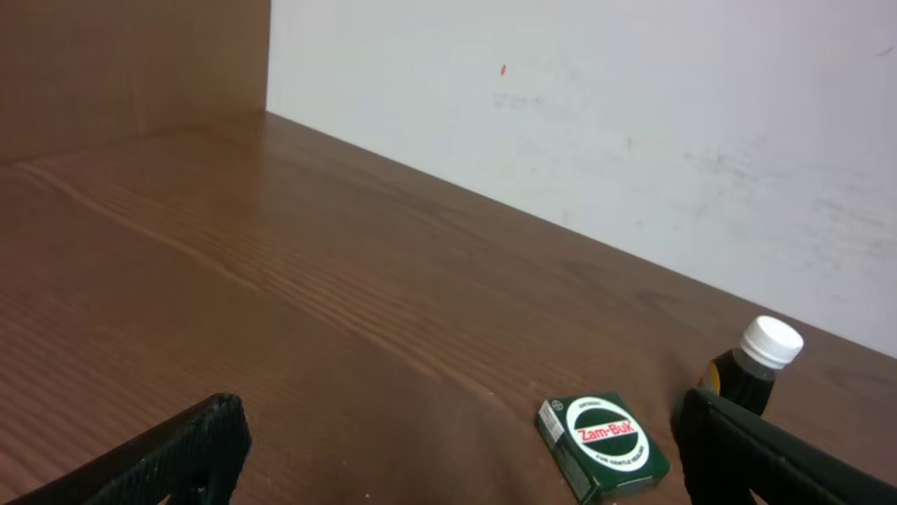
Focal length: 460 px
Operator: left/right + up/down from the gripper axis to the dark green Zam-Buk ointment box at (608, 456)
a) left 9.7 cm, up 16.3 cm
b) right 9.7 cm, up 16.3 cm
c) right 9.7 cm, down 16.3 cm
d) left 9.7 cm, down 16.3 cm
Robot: c) right 9.7 cm, down 16.3 cm
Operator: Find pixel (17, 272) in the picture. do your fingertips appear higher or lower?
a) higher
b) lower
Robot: b) lower
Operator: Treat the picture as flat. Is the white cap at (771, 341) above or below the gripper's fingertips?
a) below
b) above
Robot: b) above
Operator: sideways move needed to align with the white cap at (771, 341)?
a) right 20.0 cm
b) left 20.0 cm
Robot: a) right 20.0 cm
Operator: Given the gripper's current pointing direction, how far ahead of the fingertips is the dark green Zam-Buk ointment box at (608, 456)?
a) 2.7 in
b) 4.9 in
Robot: b) 4.9 in
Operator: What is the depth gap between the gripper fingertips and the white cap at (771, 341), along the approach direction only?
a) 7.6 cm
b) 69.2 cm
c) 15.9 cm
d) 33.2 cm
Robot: c) 15.9 cm
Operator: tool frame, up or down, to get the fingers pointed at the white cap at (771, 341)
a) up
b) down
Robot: b) down
